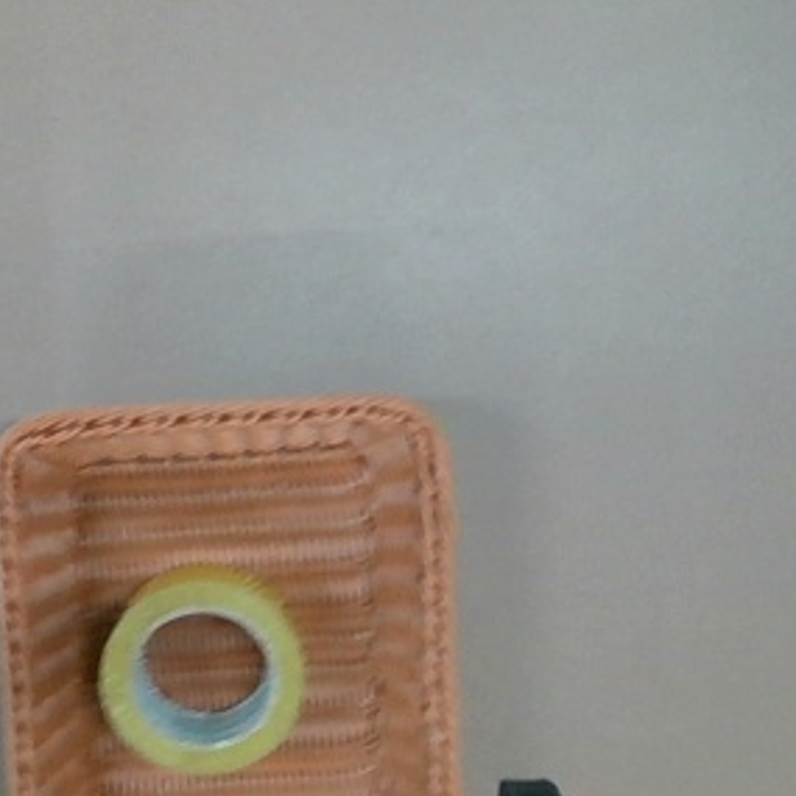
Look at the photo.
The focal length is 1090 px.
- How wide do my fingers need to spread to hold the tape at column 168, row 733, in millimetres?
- About 111 millimetres
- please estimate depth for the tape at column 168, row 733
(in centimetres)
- About 60.7 centimetres
